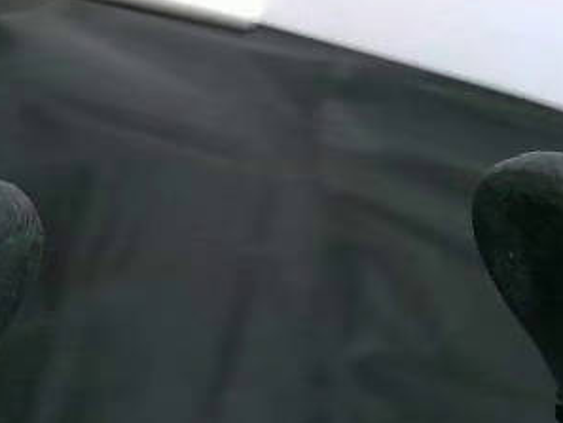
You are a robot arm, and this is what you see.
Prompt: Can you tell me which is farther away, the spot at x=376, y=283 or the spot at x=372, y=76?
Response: The spot at x=372, y=76.

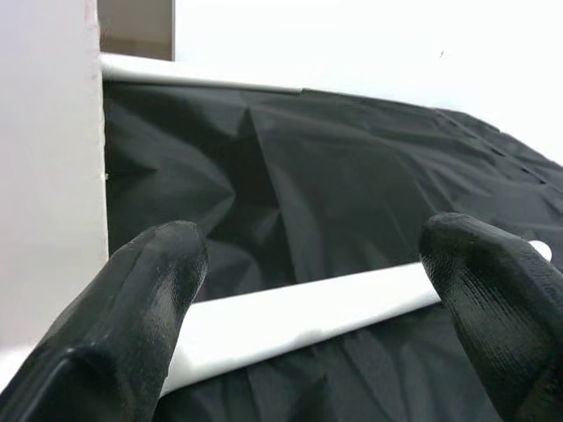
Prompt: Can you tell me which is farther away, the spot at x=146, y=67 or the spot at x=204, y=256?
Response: The spot at x=146, y=67.

